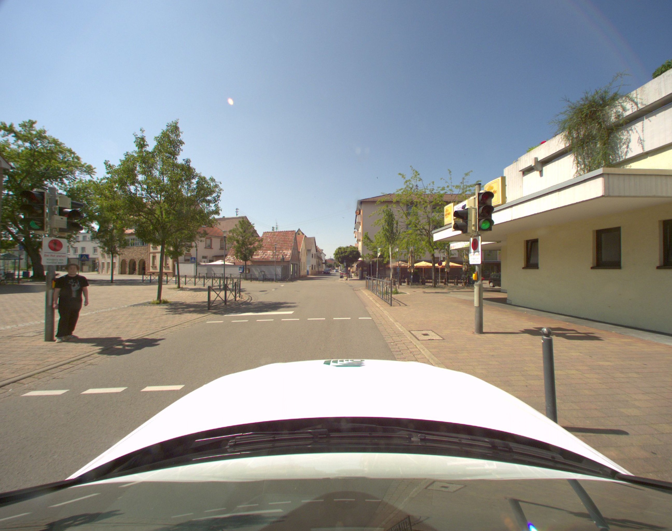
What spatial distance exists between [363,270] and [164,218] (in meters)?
30.8

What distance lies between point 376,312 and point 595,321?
5519 millimetres

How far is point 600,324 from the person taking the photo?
590cm

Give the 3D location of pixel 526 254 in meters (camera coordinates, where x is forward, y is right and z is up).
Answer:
(8.98, 6.62, 0.32)

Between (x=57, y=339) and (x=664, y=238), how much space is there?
1320 centimetres

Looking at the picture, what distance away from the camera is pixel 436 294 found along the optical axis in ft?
42.7

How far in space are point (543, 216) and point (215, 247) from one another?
48.0 m

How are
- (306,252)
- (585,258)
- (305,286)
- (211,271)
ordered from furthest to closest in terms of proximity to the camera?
(306,252), (211,271), (305,286), (585,258)

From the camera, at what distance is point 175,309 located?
9734 millimetres

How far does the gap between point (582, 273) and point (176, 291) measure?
2157cm

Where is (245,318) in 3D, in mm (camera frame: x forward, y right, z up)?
(7832, -2953, -1661)

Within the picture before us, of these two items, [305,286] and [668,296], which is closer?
[668,296]

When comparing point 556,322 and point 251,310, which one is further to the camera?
point 251,310

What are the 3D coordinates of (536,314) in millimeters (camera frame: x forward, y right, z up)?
(7301, 5683, -1433)

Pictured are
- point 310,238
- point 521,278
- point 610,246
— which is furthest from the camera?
point 310,238

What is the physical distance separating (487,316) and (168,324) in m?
9.05

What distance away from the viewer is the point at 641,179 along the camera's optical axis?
4585 millimetres

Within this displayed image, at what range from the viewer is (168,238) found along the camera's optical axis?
10829 millimetres

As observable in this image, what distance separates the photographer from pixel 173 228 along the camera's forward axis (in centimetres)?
1082

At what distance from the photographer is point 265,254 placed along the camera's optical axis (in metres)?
38.7

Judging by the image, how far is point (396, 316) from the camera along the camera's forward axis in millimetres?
7500

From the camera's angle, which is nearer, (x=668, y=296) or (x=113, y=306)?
(x=668, y=296)

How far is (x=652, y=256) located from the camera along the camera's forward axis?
5426mm
